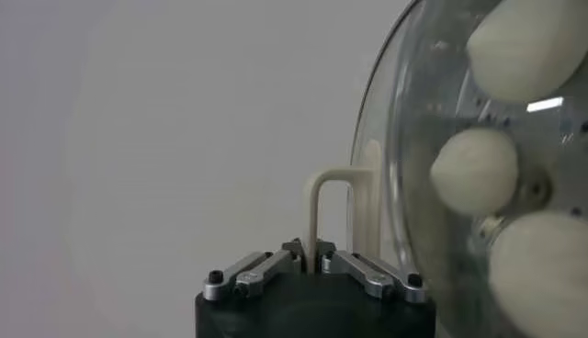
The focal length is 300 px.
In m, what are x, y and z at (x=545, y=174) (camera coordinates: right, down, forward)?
(0.173, 0.003, 0.207)

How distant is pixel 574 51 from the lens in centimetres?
17.9

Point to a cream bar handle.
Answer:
(311, 208)

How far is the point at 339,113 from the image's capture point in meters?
0.525

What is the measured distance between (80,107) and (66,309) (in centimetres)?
35.3

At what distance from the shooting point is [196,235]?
533 millimetres

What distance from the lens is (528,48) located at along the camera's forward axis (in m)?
0.185

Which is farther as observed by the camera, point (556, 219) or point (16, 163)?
point (16, 163)

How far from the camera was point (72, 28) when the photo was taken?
0.522 metres

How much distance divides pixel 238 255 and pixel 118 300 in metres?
0.226

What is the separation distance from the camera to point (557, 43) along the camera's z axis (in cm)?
17.8

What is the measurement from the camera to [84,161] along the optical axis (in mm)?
526

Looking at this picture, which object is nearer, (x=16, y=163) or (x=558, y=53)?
(x=558, y=53)

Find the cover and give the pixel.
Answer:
[418, 138]

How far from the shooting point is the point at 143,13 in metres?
0.525

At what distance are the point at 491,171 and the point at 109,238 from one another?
1.894 feet

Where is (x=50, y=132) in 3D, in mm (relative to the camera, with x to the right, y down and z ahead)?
(-428, -66, 523)

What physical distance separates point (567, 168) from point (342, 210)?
0.361 metres

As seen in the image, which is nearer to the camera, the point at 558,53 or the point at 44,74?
the point at 558,53
